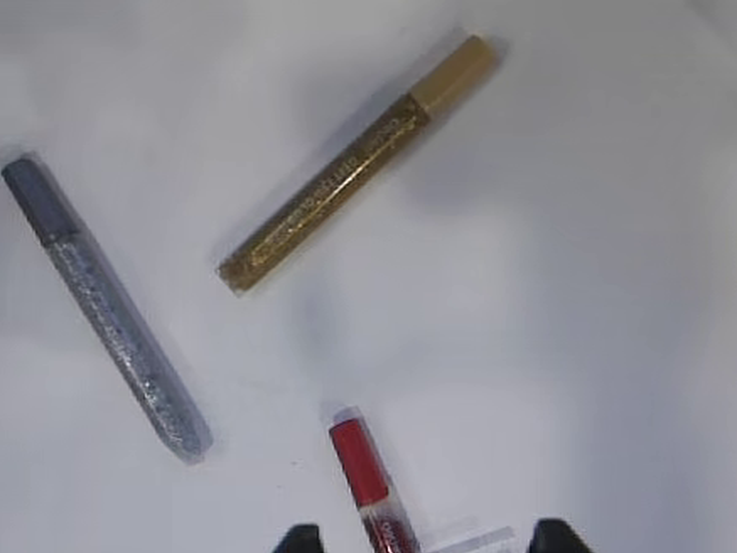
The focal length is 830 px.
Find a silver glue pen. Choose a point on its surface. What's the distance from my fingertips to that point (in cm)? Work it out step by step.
Where the fingertips would meet: pixel (421, 546), depth ≈ 12.1 cm
Silver glue pen: pixel (149, 375), depth ≈ 31.8 cm
Forward = object depth - fingertip depth = 31.8 - 12.1 = 19.7 cm
Right of the fingertips ≈ -10.6 cm
Down from the fingertips ≈ -2.5 cm
Total distance = sqrt(forward^2 + right^2 + down^2) = sqrt(19.7^2 + (-10.6)^2 + (-2.5)^2) = 22.5 cm
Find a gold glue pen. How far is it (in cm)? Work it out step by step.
Pixel: (471, 59)
Edge pixels: (226, 282), (489, 45)
Apparent span = sqrt((489 - 226)^2 + (282 - 45)^2) = 354 px
Physical span ≈ 13.1 cm
Depth = focal length * physical span / apparent span = 830 * 13.1 / 354 = 30.7 cm
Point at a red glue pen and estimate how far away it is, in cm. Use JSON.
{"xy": [381, 513], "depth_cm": 32.1}
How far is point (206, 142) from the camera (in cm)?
31.9
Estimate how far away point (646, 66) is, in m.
0.310
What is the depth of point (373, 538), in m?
0.320
